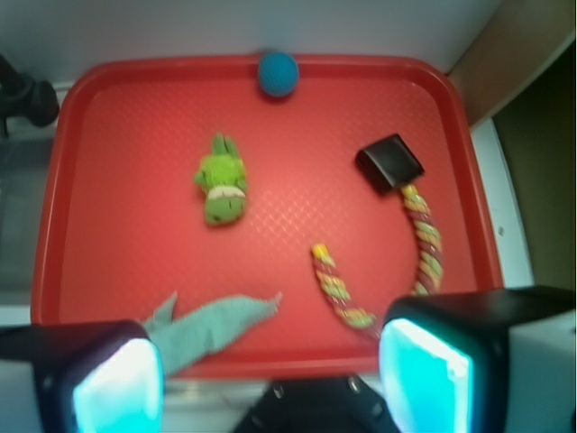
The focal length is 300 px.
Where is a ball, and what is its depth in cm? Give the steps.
Location: (277, 67)
Edge pixels: (278, 52), (278, 96)
Apparent size = 96 - 52 = 44 px
Physical size ≈ 4.3 cm
Depth = focal length * physical size / apparent size = 300 * 4.3 / 44 = 29.3 cm
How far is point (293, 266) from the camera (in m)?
0.264
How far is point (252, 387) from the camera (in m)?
0.241
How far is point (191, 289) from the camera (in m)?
0.257
